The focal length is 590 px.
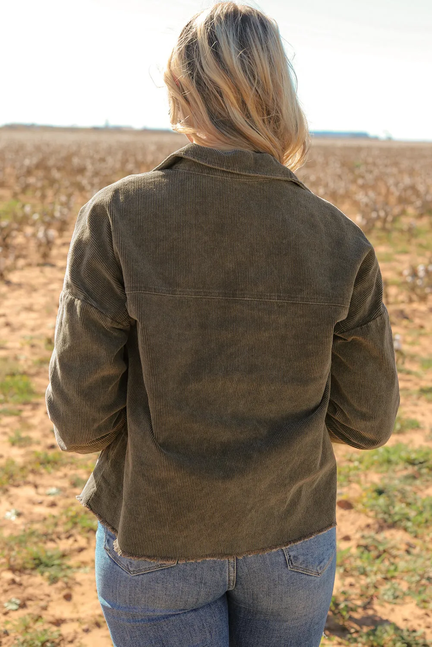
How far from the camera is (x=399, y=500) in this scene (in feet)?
11.8

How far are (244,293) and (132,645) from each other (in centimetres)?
72

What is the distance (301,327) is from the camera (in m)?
1.12

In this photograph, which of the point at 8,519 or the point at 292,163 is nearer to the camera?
the point at 292,163

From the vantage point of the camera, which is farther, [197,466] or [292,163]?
[292,163]

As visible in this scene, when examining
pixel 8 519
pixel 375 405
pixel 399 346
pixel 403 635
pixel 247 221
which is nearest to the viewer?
pixel 247 221

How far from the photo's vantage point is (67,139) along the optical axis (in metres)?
43.9

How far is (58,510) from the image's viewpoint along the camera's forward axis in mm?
3482

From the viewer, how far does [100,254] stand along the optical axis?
3.54ft

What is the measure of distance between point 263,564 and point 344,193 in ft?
43.8

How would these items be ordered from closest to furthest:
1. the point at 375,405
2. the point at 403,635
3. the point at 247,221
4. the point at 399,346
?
the point at 247,221
the point at 375,405
the point at 403,635
the point at 399,346

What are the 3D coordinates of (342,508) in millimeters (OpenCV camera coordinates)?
(774, 1135, 3596)

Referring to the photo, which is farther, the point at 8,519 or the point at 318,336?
the point at 8,519

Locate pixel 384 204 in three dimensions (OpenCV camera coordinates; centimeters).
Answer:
(334, -237, 1167)

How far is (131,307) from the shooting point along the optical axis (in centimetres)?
107

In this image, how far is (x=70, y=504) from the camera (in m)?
3.54

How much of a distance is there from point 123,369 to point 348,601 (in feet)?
7.38

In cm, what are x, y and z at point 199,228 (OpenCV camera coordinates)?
(-3, -17, 107)

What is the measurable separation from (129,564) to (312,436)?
43 centimetres

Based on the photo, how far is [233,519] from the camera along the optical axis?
1140 millimetres

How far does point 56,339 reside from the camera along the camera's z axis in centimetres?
115

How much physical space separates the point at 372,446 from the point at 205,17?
99 centimetres

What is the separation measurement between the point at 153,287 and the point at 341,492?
3.05 meters
